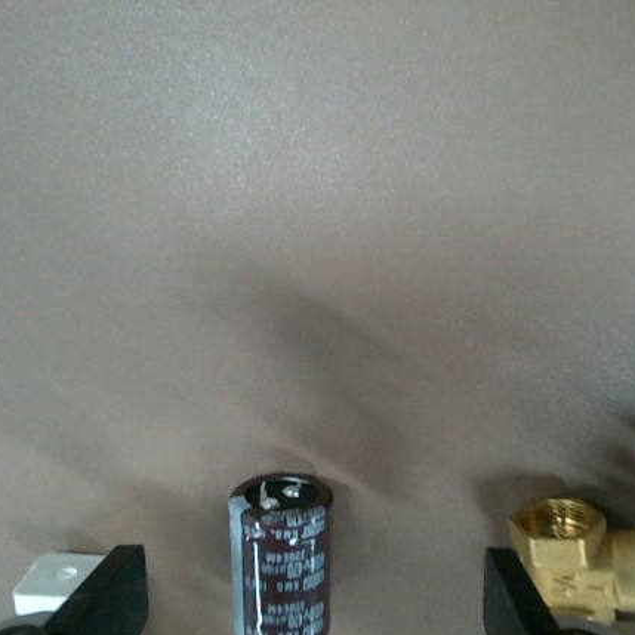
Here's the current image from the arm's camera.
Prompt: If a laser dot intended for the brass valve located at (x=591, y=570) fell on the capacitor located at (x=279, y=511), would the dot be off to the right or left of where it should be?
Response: left

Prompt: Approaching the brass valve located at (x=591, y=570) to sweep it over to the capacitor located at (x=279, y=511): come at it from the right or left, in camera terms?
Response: right

